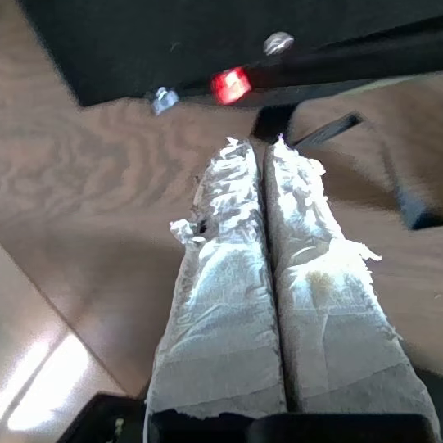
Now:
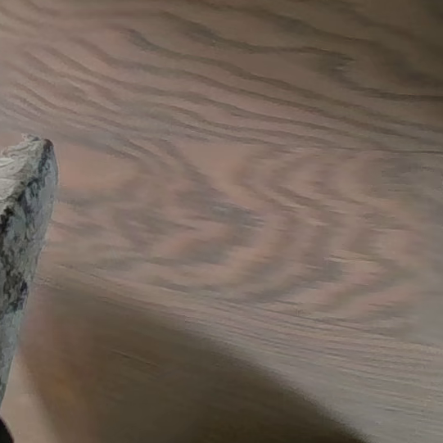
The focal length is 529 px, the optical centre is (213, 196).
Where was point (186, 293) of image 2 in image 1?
[118, 212]
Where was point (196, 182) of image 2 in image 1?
[87, 135]
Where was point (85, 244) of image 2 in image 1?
[50, 201]
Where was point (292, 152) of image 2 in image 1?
hidden
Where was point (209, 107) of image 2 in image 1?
hidden
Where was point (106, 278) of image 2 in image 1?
[71, 220]
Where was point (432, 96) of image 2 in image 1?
hidden
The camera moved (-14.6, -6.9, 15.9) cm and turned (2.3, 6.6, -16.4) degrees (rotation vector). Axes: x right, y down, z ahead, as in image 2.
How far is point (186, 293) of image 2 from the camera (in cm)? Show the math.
In image 1: (118, 212)
Lens distortion: small
Without the rotation = (118, 212) rotated by (-2.3, -6.6, 16.4) degrees = (50, 197)
Disparity in x = 50 - 186 = -136 px
Pixels from centre = 50 - 213 = -163 px
Depth = (focal length * move right - pixels from centre * move ahead) / disparity = (529 * (-14.6) - (-163) * 15.9) / (-136) = (-7723.4 - (-2591.7)) / (-136) = -5131.7 / (-136) = 37.7 cm
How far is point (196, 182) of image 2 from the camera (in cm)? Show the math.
In image 1: (87, 135)
Lens distortion: small
Without the rotation = (87, 135) rotated by (-2.3, -6.6, 16.4) degrees = (42, 112)
Disparity in x = 42 - 196 = -154 px
Pixels from centre = 42 - 213 = -171 px
Depth = (focal length * move right - pixels from centre * move ahead) / disparity = (529 * (-14.6) - (-171) * 15.9) / (-154) = (-7723.4 - (-2718.9)) / (-154) = -5004.5 / (-154) = 32.5 cm
